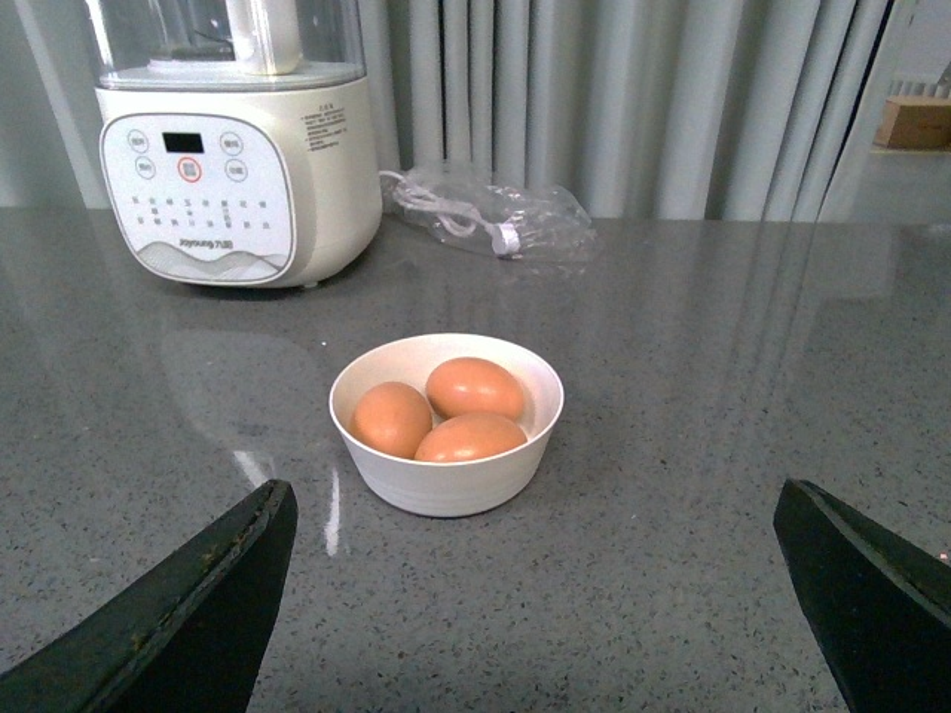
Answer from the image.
Planning a pinch grasp on the white bowl at (473, 486): how wide is it?
a) 0.060 meters
b) 0.107 meters
c) 0.034 meters
d) 0.190 meters
b
